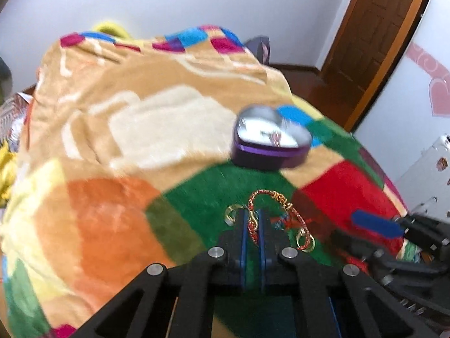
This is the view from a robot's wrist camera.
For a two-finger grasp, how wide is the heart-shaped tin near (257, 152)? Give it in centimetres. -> 9.1 cm
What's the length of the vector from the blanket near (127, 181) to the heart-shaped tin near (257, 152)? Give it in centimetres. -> 14.4 cm
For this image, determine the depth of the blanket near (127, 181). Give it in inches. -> 7.0 in
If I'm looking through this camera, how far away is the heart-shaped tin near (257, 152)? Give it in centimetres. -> 20.9 cm
